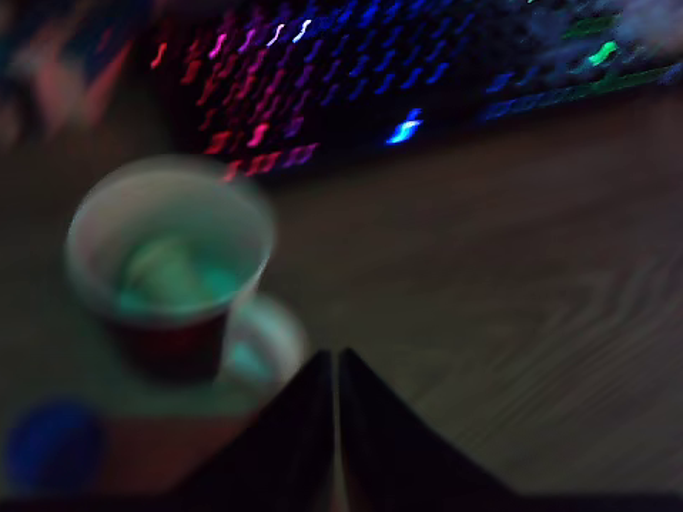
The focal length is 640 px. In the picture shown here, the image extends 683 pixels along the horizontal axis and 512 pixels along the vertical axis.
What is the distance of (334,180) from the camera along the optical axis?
1.309 feet

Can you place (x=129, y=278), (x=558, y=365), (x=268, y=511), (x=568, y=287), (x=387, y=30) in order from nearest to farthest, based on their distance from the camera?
(x=268, y=511), (x=129, y=278), (x=558, y=365), (x=568, y=287), (x=387, y=30)

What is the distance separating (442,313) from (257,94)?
0.17 m

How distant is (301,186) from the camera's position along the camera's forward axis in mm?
392

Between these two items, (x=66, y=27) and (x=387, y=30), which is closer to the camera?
(x=66, y=27)

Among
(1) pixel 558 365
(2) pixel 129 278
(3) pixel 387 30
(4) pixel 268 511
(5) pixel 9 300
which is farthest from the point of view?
(3) pixel 387 30

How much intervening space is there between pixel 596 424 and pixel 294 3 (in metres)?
0.31

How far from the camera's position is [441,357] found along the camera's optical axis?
339 millimetres

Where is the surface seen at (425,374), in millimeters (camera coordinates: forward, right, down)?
(332, 42, 60)

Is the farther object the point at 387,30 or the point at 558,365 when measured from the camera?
the point at 387,30

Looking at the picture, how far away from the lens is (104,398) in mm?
299

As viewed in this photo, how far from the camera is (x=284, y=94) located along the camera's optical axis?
383 millimetres

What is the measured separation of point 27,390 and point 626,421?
290 mm

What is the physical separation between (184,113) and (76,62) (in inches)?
2.66

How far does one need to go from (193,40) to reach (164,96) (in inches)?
1.83

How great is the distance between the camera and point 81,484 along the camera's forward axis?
24.1 centimetres

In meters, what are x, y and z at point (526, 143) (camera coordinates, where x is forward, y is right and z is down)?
(0.444, 0.126, -0.077)

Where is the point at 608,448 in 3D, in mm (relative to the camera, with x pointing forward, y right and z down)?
(324, 128, 93)

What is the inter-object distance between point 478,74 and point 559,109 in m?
0.07

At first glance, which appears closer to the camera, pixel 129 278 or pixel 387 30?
pixel 129 278

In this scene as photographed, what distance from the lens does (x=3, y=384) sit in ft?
0.97

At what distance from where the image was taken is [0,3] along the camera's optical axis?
1.228 feet

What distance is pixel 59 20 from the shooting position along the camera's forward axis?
1.221 feet
